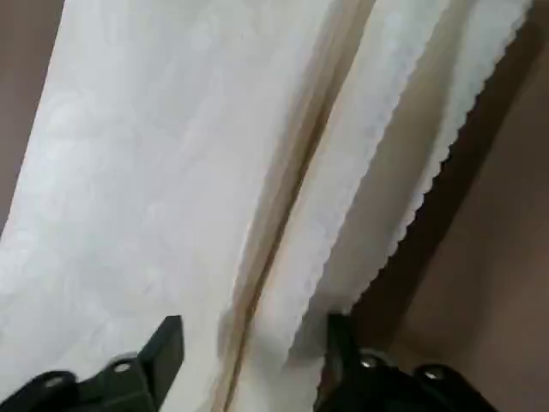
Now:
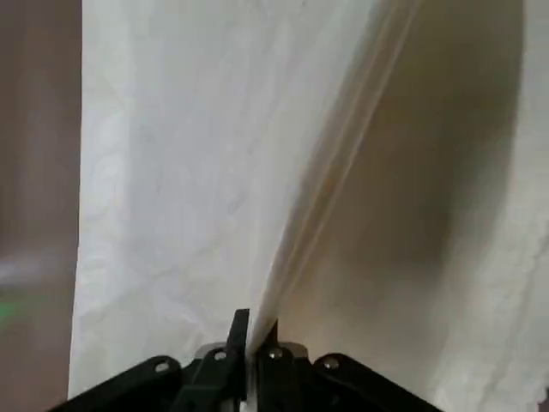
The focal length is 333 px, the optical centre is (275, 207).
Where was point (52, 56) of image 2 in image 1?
[27, 43]
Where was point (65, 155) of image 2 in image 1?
[15, 135]
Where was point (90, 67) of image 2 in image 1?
[58, 57]
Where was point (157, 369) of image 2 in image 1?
on the gripper
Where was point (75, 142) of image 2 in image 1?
[28, 123]
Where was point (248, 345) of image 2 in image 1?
on the gripper
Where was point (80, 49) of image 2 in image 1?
[53, 41]
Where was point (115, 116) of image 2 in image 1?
[70, 102]
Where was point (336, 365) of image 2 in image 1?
on the gripper
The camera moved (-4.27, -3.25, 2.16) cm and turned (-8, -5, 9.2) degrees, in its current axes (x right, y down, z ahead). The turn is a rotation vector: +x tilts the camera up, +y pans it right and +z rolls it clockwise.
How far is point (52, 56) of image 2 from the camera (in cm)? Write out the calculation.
Match in image 1: (27, 43)
Lens distortion: small
Corrected for the turn = (27, 43) rotated by (8, 5, -9.2) degrees = (28, 35)
Disparity in x = 28 - 52 = -24 px
Pixels from centre = 28 - 275 = -247 px
Depth = (focal length * move right - pixels from centre * move ahead) / disparity = (333 * (-4.27) - (-247) * 2.16) / (-24) = (-1421.91 - (-533.52)) / (-24) = -888.39 / (-24) = 37.0 cm
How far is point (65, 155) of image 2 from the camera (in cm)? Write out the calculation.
Match in image 1: (15, 135)
Lens distortion: small
Corrected for the turn = (15, 135) rotated by (8, 5, -9.2) degrees = (41, 131)
Disparity in x = 41 - 65 = -24 px
Pixels from centre = 41 - 275 = -234 px
Depth = (focal length * move right - pixels from centre * move ahead) / disparity = (333 * (-4.27) - (-234) * 2.16) / (-24) = (-1421.91 - (-505.44)) / (-24) = -916.47 / (-24) = 38.2 cm
